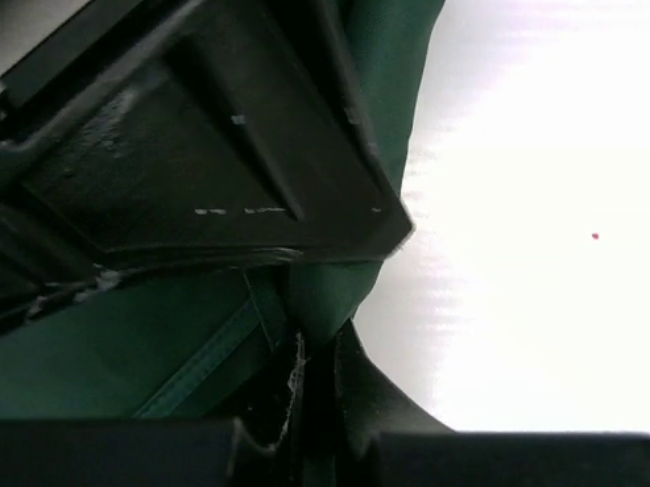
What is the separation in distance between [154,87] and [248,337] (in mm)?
87

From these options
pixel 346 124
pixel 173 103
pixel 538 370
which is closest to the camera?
pixel 173 103

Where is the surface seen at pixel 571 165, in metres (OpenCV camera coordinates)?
(0.073, -0.023, 0.154)

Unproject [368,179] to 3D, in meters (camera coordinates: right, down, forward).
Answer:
(0.010, -0.015, 0.122)

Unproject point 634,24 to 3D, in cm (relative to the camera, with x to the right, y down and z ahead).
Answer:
(9.1, -6.4, 15.3)

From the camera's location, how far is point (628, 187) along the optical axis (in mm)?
152

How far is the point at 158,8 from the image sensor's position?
7.8cm

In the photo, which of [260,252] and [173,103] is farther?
[260,252]

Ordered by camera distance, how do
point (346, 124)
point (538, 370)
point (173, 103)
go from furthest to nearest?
point (538, 370) → point (346, 124) → point (173, 103)

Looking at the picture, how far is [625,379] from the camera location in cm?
15.0

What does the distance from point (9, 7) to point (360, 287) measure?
100mm

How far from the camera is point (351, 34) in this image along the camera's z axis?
14.1 cm

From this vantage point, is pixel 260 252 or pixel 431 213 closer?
pixel 260 252

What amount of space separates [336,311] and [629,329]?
88 mm

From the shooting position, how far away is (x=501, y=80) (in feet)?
0.514

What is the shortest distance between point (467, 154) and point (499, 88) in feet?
0.071

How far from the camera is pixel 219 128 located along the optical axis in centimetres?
9.6

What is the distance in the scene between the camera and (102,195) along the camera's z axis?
0.284ft

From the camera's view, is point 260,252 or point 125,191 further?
point 260,252

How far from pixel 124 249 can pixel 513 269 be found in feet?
0.367

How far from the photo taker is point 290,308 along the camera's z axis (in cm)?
13.8

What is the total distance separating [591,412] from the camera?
5.93 inches

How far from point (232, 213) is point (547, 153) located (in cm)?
10.1
